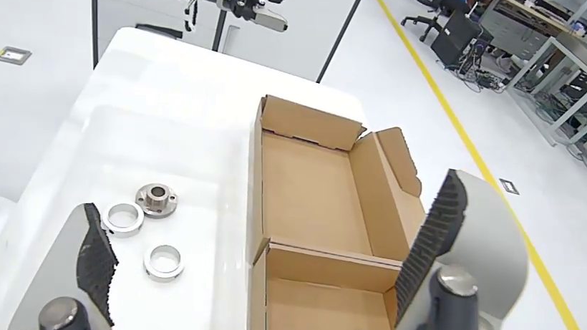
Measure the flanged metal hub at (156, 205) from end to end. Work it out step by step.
Actual size: about 4.9 cm
Edges: (156, 183), (156, 218)
Apparent size = 218 - 183 = 35 px
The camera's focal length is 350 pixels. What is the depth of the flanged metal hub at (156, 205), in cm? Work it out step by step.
Distance = focal length * actual size / apparent size = 350 * 4.9 / 35 = 49.0 cm
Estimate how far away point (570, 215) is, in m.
2.395
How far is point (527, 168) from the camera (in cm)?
264.3
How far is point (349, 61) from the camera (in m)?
2.839
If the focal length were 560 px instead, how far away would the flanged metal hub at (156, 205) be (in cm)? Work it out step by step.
Distance = focal length * actual size / apparent size = 560 * 4.9 / 35 = 78.4 cm
